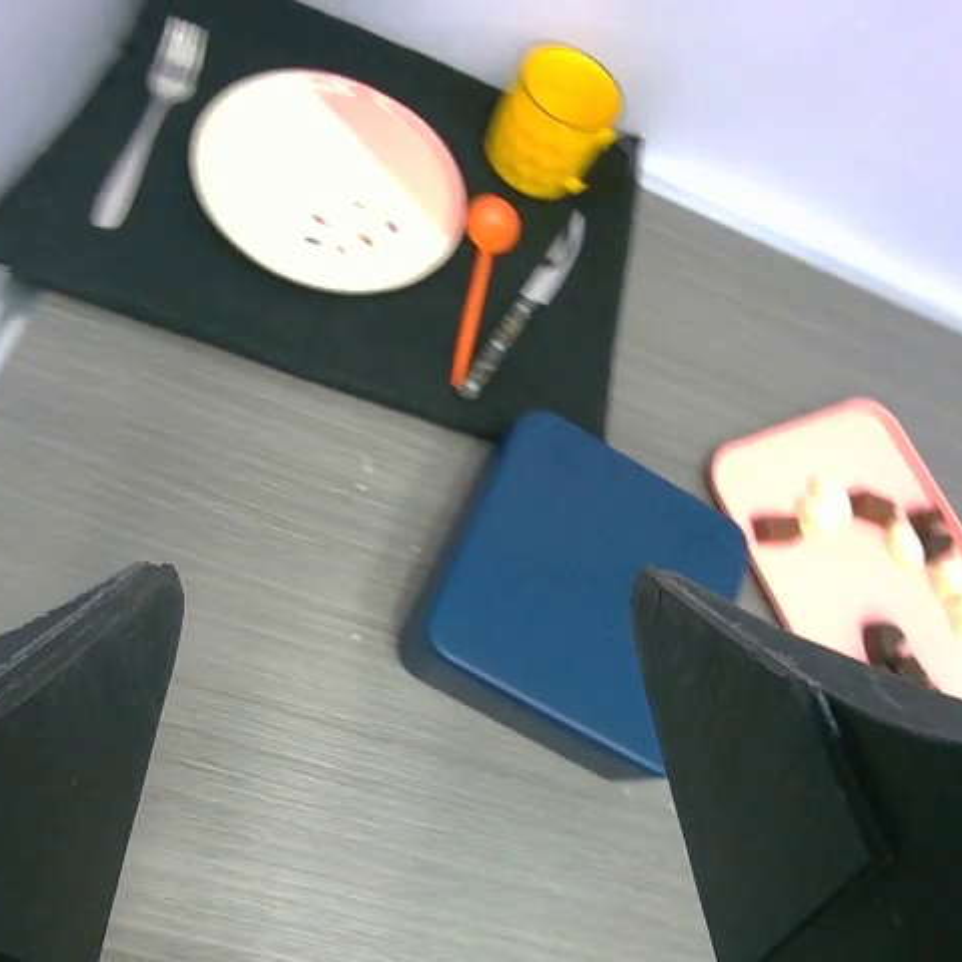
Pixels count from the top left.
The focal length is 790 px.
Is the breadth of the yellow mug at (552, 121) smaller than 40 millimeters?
no

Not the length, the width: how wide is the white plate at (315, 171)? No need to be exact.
214 millimeters

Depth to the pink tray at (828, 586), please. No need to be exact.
612 millimeters

